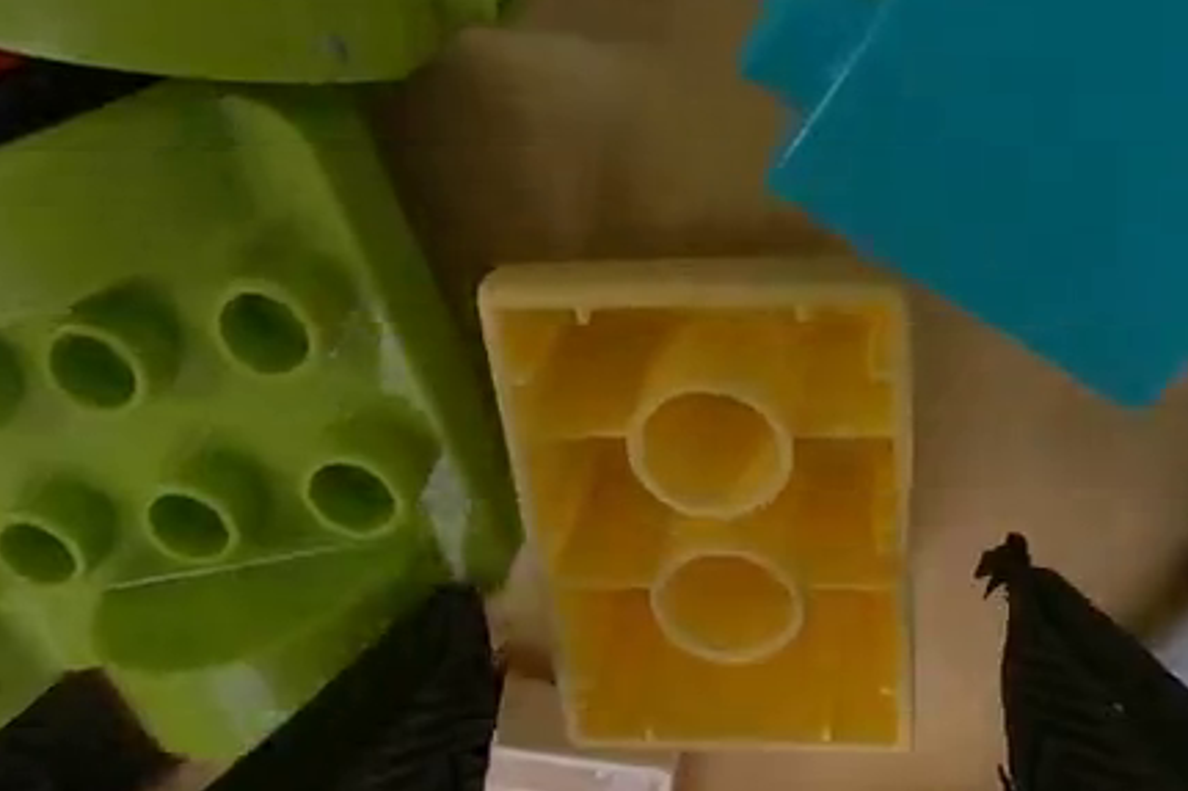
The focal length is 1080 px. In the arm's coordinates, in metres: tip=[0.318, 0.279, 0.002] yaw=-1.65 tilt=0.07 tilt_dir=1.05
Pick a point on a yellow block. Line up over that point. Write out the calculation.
Yellow block: pixel (869, 599)
Spot straight below the gripper: (748, 635)
Offset right in the image ≈ 0.011 m
Offset up in the image ≈ 0.004 m
Image right, in the arm's axes = (cos(yaw), sin(yaw)) = (cos(-1.65), sin(-1.65)) = (-0.079, -0.997)
Image up, in the arm's axes = (-sin(yaw), cos(yaw)) = (0.997, -0.079)
Move = offset right × image right + offset up × image up = 0.011 × (-0.079, -0.997) + 0.004 × (0.997, -0.079) = (0.003, -0.011) m
New position = tip + move = (0.318, 0.279) + (0.003, -0.011) = (0.321, 0.268) m
Length of the move = √(0.003² + (-0.011)²) = 0.011 m
Already lined up (within 0.02 m)? 0.011 < 0.02, so yes
